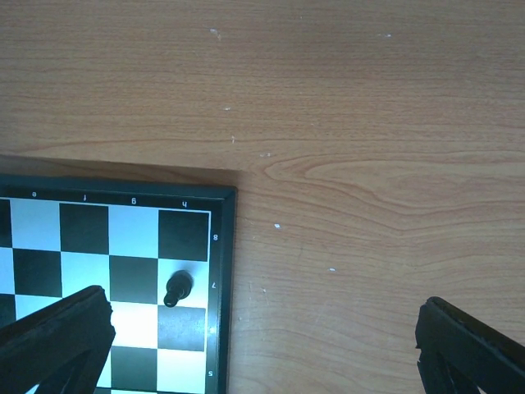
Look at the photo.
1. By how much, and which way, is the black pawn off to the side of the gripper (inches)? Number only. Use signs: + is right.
-2.1
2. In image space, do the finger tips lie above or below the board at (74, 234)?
below
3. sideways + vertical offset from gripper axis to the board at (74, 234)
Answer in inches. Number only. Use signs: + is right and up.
(-4.8, -1.5)
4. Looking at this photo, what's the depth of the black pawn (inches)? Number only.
7.8
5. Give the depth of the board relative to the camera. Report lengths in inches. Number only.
7.9
